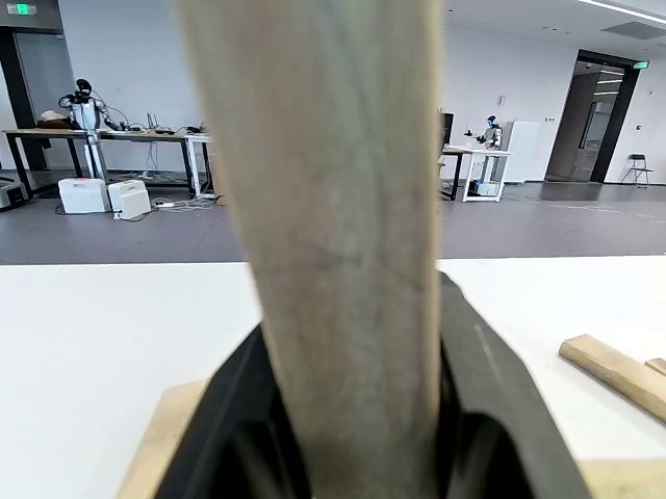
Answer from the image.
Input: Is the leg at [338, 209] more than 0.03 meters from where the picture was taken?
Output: yes
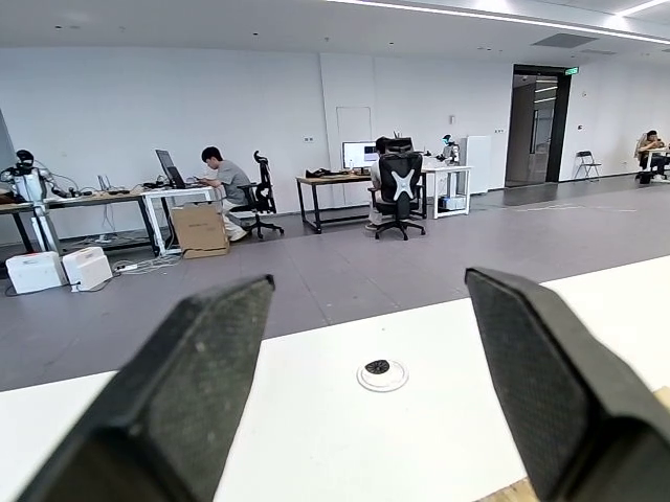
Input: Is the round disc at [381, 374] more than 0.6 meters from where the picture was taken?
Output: no
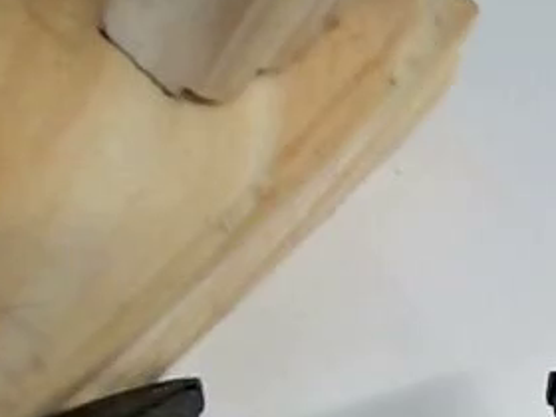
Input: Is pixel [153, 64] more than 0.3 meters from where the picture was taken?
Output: no
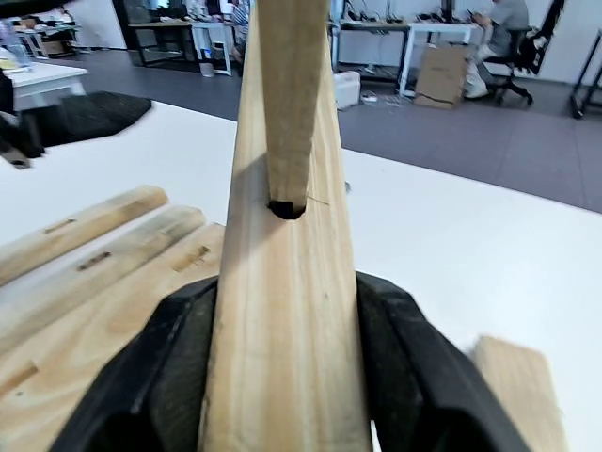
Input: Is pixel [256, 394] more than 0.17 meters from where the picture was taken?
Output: no
